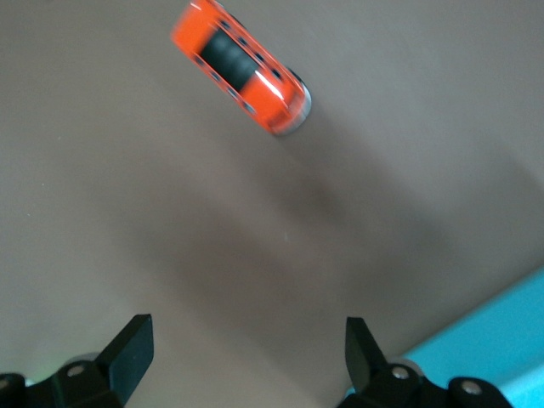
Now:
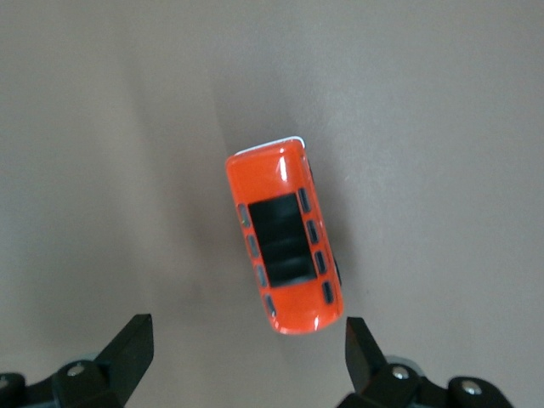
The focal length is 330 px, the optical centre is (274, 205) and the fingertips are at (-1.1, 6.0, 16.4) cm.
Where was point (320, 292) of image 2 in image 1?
[269, 74]
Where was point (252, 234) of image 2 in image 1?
[210, 69]
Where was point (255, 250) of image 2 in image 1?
[218, 78]
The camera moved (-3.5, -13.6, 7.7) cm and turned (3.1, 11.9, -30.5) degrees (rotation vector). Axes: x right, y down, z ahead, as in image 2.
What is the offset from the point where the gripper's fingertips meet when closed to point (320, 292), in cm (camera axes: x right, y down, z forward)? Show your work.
Match in image 1: (269, 74)
Lens distortion: small
Without the rotation = (269, 74) rotated by (-3.1, -11.9, 30.5) degrees = (266, 91)
Parallax in y = 91 - 292 = -201 px
Pixels from centre = 91 - 205 = -114 px
Depth = (focal length × move down - pixels from centre × move ahead) / parallax = (330 × (-13.6) - (-114) × 7.7) / (-201) = (-4488 - (-877.8)) / (-201) = -3610.2 / (-201) = 18.0 cm
Right of the camera = (x - centre x) × depth / focal length = (320 - 274) × 18.0 / 330 = 2.5 cm
Down from the camera = (y - centre y) × depth / focal length = (292 - 205) × 18.0 / 330 = 4.7 cm
Offset = (right, down, depth) - fingertips = (2.5, 4.7, 18.0) - (-1.1, 6.0, 16.4) = (3.6, -1.3, 1.6) cm
Between the fingers? no
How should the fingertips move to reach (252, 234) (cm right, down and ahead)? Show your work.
Match in image 1: (210, 69)
Lens distortion: small
Without the rotation = (210, 69) rotated by (-3.1, -11.9, 30.5) degrees = (218, 52)
Parallax in y = 52 - 234 = -182 px
Pixels from centre = 52 - 205 = -153 px
Depth = (focal length × move down - pixels from centre × move ahead) / parallax = (330 × (-13.6) - (-153) × 7.7) / (-182) = (-4488 - (-1178.1)) / (-182) = -3309.9 / (-182) = 18.2 cm
Right of the camera = (x - centre x) × depth / focal length = (252 - 274) × 18.2 / 330 = -1.2 cm
Down from the camera = (y - centre y) × depth / focal length = (234 - 205) × 18.2 / 330 = 1.6 cm
Offset = (right, down, depth) - fingertips = (-1.2, 1.6, 18.2) - (-1.1, 6.0, 16.4) = (-0.1, -4.4, 1.8) cm
Between the fingers? no
